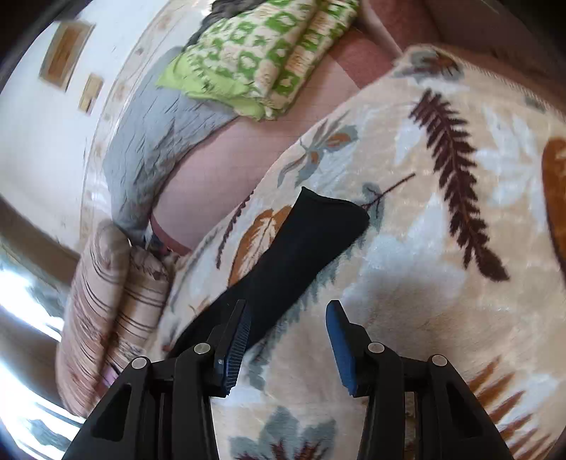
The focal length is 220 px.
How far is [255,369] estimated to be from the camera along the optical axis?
195 millimetres

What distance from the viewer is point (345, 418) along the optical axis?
0.359ft

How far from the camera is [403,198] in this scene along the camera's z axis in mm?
162

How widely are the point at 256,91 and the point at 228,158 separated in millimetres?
182

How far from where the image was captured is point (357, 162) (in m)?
0.225

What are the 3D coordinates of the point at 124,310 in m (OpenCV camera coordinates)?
(-0.444, 0.164, 0.468)

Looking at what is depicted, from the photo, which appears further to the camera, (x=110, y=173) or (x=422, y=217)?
(x=110, y=173)

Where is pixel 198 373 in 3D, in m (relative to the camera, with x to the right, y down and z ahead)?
(-0.029, 0.041, 0.061)

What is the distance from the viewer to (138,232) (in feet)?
2.020

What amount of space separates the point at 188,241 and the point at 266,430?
56.1 cm

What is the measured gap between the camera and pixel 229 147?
410mm

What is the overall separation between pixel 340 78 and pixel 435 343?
1.356 feet

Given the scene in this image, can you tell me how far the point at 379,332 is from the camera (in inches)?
5.08

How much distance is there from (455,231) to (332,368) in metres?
0.133

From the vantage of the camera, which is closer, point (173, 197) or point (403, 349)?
point (403, 349)

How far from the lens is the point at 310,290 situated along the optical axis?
197 millimetres

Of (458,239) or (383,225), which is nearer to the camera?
(458,239)

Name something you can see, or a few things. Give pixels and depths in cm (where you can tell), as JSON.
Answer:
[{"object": "striped cushion", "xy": [106, 304], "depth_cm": 38.8}, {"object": "green patterned folded blanket", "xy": [255, 57]}, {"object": "grey quilt", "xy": [149, 134], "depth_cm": 38.0}]
